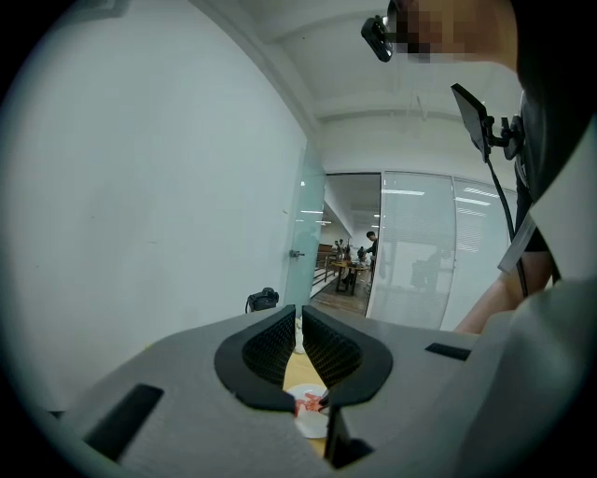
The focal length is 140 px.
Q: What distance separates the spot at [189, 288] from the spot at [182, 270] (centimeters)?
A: 11.9
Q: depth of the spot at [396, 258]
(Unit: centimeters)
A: 171.1
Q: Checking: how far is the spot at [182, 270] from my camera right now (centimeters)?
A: 59.9
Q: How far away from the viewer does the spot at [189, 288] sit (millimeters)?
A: 636
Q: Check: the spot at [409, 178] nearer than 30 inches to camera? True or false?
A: false
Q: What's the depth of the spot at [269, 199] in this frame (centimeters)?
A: 116.3
